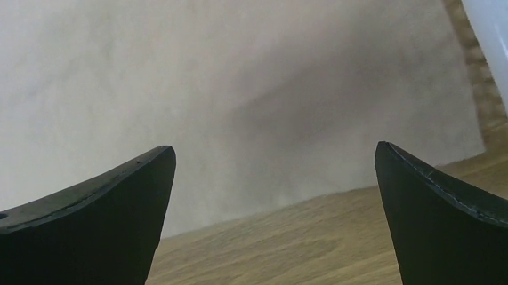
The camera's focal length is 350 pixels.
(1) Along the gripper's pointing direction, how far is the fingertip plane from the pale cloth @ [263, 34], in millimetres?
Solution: ~62 millimetres
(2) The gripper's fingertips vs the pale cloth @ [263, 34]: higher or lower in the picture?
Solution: lower
